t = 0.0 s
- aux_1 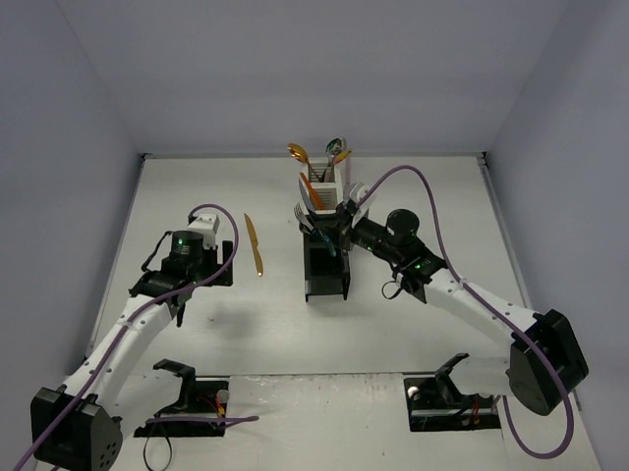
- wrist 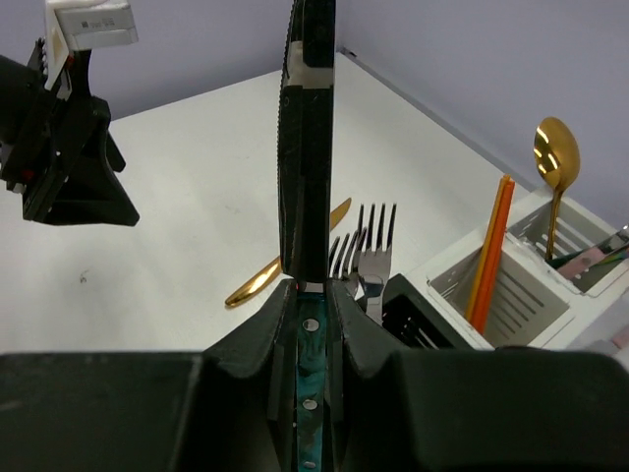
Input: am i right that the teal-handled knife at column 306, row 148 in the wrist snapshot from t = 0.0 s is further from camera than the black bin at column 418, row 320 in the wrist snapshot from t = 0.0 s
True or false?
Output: False
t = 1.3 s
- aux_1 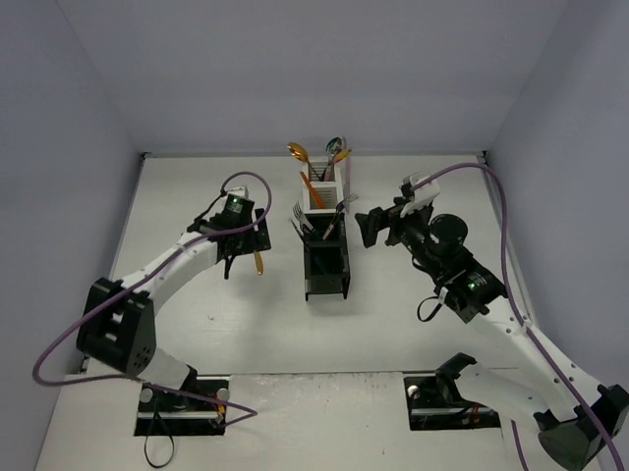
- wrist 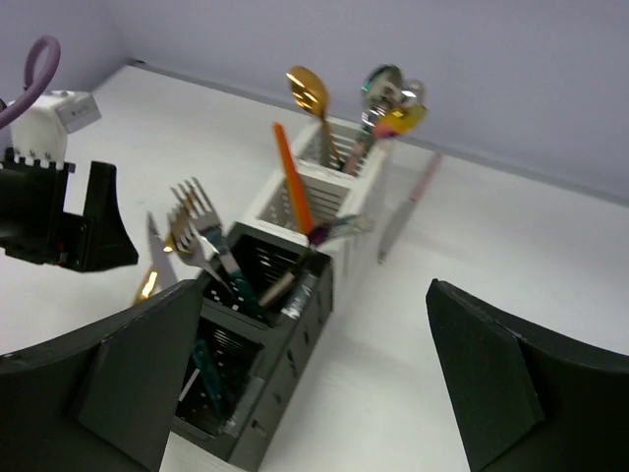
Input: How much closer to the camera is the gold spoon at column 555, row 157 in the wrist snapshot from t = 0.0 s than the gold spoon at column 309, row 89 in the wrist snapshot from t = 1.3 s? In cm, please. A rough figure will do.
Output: 12 centimeters
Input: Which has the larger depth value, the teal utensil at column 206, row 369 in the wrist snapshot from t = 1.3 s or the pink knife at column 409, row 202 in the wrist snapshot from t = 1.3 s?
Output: The pink knife
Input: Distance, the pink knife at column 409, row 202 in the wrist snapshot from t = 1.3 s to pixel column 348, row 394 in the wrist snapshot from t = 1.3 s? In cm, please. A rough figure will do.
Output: 28 centimeters
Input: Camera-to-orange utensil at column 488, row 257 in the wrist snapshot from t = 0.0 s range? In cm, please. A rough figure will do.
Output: 31 centimeters
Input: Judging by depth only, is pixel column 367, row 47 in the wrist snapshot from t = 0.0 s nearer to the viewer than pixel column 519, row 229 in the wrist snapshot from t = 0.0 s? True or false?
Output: False
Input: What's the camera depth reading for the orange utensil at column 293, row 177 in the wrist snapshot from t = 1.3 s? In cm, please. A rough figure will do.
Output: 42 centimeters
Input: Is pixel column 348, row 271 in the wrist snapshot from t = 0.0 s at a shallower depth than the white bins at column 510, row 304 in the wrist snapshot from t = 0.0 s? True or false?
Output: True
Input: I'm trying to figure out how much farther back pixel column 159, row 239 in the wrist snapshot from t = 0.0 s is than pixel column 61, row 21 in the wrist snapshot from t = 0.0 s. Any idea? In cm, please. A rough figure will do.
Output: 25 centimeters
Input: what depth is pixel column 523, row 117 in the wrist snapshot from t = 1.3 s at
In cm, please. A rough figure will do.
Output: 55 centimeters
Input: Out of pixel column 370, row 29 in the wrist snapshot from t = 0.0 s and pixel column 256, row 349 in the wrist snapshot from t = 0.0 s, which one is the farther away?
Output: Pixel column 370, row 29 in the wrist snapshot from t = 0.0 s
